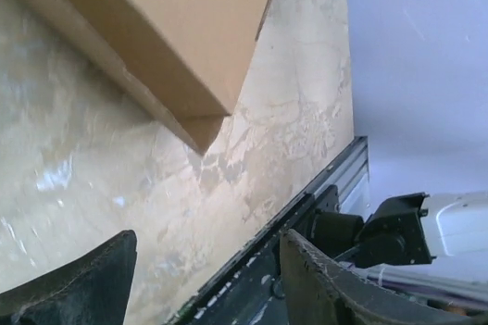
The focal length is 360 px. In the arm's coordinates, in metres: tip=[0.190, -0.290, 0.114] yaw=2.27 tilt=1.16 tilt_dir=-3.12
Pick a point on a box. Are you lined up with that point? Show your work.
Box: at (168, 22)
Spot straight below the gripper: (63, 216)
Gap right in the picture ≈ 0.017 m
Gap up in the picture ≈ 0.101 m
Picture right, in the arm's axes = (cos(yaw), sin(yaw)) = (cos(2.27), sin(2.27)) = (-0.644, 0.765)
Picture up, in the arm's axes = (-sin(yaw), cos(yaw)) = (-0.765, -0.644)
Move = gap right * picture right + gap up * picture up = 0.017 * (-0.644, 0.765) + 0.101 * (-0.765, -0.644) = (-0.088, -0.052) m
Target = tip + move = (0.190, -0.290) + (-0.088, -0.052) = (0.102, -0.342) m
Length of the move = sqrt((-0.088)^2 + (-0.052)^2) = 0.102 m
Lined up (within 0.02 m)? 0.102 >= 0.02, so no
